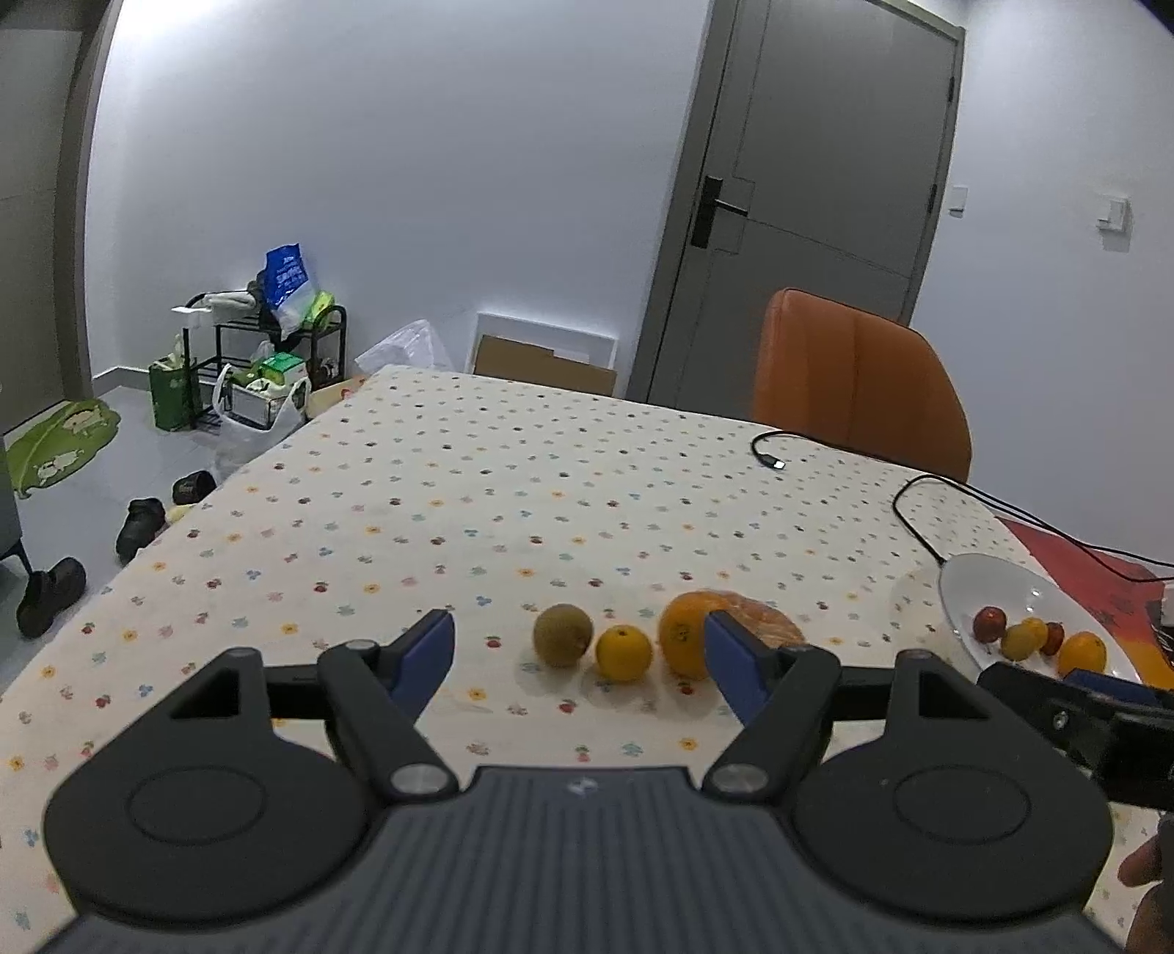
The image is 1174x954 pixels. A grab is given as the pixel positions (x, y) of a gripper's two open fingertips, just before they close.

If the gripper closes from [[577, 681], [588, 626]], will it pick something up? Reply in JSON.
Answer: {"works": true}

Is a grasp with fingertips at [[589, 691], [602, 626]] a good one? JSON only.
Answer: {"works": true}

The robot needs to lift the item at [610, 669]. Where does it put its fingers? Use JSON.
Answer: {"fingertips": [[569, 694], [595, 618]]}

